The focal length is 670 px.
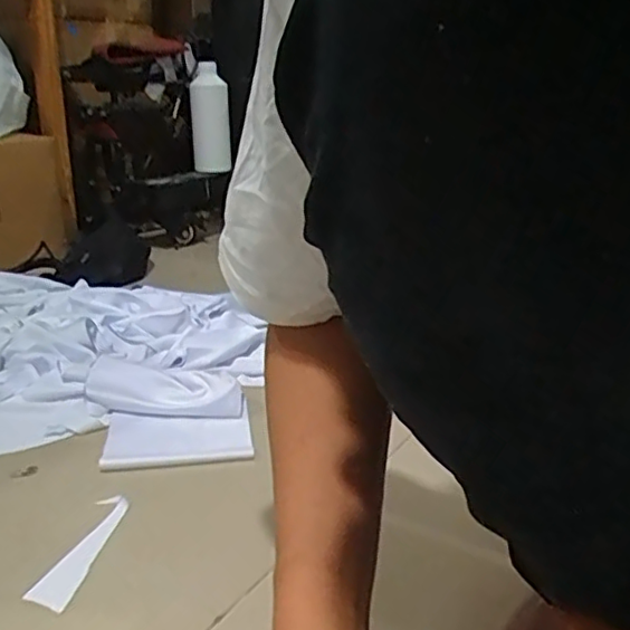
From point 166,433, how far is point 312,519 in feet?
1.29

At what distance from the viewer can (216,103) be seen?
4.879 ft

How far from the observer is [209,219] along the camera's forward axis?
1523 mm

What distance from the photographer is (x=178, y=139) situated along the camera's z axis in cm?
161.5

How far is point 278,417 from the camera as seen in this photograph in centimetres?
39.7

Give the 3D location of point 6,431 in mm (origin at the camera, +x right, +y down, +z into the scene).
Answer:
(-333, 126, 727)

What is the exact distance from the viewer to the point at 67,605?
19.17 inches

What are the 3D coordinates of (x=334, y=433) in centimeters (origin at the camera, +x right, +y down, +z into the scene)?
(1.1, 6.6, 37.7)

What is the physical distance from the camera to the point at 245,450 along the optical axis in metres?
0.69

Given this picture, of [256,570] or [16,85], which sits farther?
[16,85]

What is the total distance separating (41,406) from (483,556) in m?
0.85

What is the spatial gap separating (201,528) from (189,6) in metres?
1.37

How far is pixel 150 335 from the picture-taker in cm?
91.5

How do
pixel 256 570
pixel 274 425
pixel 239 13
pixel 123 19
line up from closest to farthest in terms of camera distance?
pixel 274 425, pixel 256 570, pixel 239 13, pixel 123 19

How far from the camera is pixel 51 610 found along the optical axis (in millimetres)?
483

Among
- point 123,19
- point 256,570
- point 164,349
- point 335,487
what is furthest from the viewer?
point 123,19

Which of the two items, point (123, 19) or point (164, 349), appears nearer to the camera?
point (164, 349)

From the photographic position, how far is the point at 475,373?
40.9cm

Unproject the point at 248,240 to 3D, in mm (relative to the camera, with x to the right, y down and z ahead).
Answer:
(-38, -42, 381)

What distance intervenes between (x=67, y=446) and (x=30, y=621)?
9.02 inches

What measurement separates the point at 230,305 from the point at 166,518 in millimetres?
506

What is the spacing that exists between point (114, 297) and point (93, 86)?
2.195 ft

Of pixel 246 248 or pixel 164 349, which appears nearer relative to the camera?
pixel 246 248
